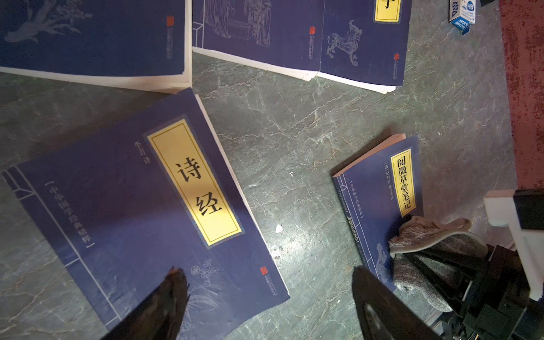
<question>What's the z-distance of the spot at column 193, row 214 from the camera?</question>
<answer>5.8 in</answer>
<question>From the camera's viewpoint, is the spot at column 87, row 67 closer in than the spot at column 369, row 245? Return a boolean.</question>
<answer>true</answer>
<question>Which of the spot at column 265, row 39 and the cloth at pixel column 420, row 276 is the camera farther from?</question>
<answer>the cloth at pixel column 420, row 276</answer>
